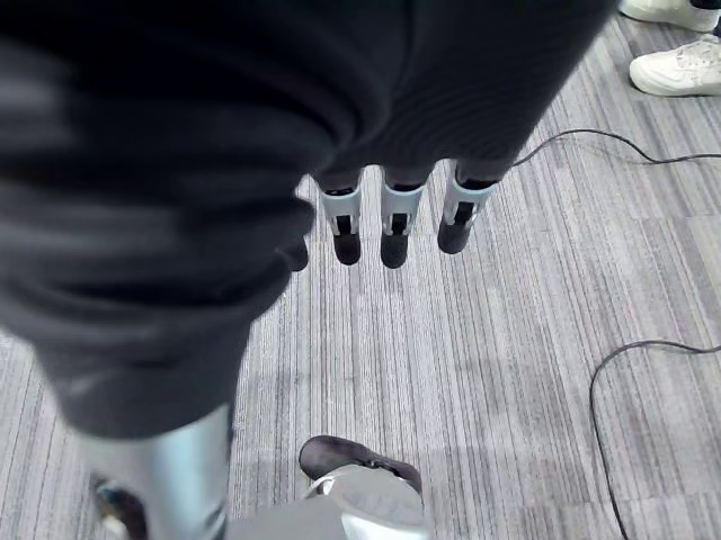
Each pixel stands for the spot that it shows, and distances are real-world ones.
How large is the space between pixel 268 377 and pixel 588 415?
54.5 cm

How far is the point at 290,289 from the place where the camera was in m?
0.679

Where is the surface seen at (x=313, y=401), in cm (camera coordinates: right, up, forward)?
(-5.1, -19.1, 60.2)

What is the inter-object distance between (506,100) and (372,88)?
0.036 meters

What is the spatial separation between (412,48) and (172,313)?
0.211ft

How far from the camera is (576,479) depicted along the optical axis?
0.566m

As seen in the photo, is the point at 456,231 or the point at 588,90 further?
the point at 588,90

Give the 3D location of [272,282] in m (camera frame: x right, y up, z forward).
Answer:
(-0.015, 0.001, 0.076)

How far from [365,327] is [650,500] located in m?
0.520

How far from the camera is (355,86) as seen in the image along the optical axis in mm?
65

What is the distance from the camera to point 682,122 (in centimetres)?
82.4

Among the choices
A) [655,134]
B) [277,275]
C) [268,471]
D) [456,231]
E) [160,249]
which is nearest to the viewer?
[160,249]

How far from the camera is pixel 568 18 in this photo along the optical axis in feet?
0.231

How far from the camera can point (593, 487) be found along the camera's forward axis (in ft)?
1.843

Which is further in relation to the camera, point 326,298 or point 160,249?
point 326,298

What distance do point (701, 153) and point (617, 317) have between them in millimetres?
489

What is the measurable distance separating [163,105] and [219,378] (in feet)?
0.186

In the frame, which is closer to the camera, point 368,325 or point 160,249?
point 160,249

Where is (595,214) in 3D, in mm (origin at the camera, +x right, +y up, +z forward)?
(513, 153, 727)

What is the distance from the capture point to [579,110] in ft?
2.704

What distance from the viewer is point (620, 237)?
2.322 ft

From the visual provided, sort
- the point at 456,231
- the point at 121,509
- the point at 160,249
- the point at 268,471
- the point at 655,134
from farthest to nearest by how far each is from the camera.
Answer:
the point at 655,134 > the point at 268,471 > the point at 456,231 > the point at 121,509 > the point at 160,249

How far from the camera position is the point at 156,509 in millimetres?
111
